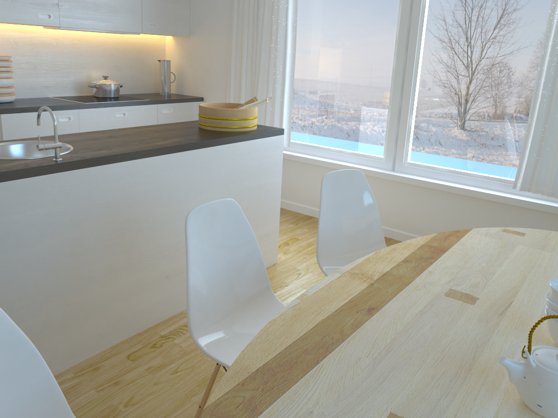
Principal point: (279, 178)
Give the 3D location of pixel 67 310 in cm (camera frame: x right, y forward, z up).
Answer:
(-93, 212, -58)

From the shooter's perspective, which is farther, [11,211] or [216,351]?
[11,211]

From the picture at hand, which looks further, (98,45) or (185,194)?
(98,45)

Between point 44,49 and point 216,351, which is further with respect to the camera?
point 44,49

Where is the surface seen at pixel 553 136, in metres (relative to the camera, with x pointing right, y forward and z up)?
(1.73, 3.05, 0.27)

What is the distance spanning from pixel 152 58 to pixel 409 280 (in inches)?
168

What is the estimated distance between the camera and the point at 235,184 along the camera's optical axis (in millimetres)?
2867

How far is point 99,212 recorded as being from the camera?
2154mm

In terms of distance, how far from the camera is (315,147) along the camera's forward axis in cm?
436

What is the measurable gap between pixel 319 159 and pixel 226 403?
3321mm

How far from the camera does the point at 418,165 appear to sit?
12.5 feet

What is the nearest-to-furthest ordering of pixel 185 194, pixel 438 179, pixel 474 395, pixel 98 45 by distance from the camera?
pixel 474 395
pixel 185 194
pixel 438 179
pixel 98 45

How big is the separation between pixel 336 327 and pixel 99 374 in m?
1.37

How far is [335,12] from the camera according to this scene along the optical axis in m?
4.02

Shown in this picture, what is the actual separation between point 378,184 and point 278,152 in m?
1.17

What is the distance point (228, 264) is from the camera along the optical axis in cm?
177

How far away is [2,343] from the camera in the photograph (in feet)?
3.43

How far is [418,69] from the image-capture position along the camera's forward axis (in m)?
3.68

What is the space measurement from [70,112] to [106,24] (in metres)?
0.89

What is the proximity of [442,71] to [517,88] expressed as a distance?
21.2 inches

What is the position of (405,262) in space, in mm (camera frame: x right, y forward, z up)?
(451, 1716, -297)

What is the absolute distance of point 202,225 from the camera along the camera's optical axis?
1.68 m

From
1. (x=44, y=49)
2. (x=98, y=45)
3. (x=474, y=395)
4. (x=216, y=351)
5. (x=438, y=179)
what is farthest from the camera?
(x=98, y=45)
